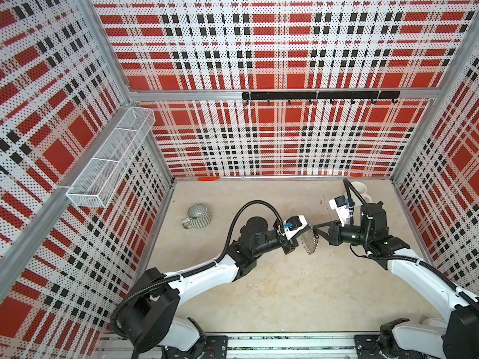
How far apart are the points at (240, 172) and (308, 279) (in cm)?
67.5
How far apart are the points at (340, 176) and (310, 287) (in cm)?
65.4
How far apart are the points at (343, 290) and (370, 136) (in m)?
0.70
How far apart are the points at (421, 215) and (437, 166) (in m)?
0.23
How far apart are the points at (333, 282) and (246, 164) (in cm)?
72.1
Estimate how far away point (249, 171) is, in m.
1.28
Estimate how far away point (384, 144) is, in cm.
113.4
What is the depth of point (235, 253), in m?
0.64
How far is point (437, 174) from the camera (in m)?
0.97
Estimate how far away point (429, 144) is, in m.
1.02
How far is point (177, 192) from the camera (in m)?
1.21
